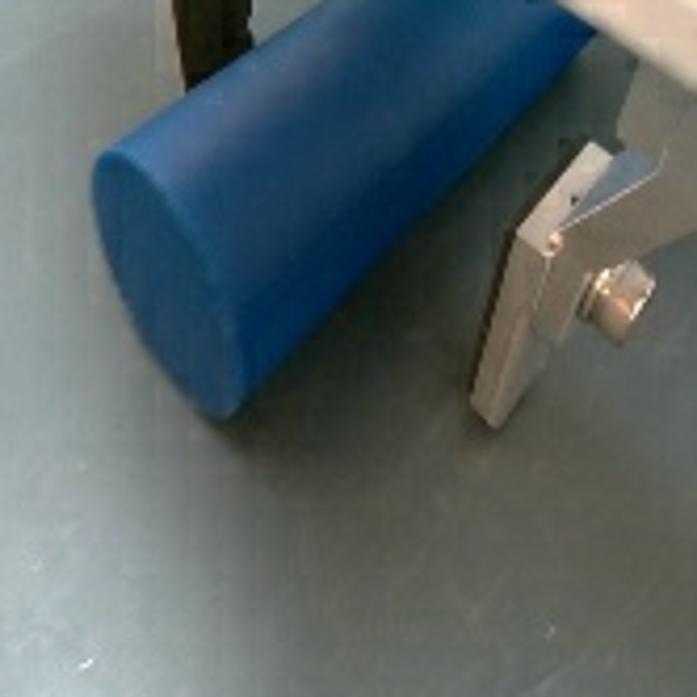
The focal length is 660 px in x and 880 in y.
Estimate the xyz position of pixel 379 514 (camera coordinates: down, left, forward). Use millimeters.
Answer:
(23, -6, 122)

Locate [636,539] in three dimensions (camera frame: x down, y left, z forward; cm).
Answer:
(2.7, -5.4, 12.7)

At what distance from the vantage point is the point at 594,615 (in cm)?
11.9

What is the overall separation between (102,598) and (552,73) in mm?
139

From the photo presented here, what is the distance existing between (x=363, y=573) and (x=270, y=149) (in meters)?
0.057

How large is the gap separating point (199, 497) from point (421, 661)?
0.045 metres

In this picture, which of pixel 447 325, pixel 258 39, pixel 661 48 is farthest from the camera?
pixel 258 39

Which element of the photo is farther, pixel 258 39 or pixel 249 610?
pixel 258 39

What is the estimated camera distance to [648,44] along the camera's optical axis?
0.067 metres

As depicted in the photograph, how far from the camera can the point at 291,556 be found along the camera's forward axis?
116 millimetres

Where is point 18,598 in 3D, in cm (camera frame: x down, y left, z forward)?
(3.1, 5.5, 10.6)

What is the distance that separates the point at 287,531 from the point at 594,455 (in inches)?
2.48

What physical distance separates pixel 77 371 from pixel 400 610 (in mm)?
71

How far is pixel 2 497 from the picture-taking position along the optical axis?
0.113 metres

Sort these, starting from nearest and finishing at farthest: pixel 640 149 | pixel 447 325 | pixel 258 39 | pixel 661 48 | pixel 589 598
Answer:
pixel 661 48
pixel 640 149
pixel 589 598
pixel 447 325
pixel 258 39

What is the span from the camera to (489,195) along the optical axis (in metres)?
0.167

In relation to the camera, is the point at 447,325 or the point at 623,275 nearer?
the point at 623,275

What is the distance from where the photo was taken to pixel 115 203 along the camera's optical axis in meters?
0.111

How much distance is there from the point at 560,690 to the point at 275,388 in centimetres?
6.6

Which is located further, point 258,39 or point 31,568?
point 258,39

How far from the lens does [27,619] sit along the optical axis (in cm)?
10.5

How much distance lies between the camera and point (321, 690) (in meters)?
0.106

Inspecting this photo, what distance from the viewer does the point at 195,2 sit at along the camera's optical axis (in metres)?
0.147
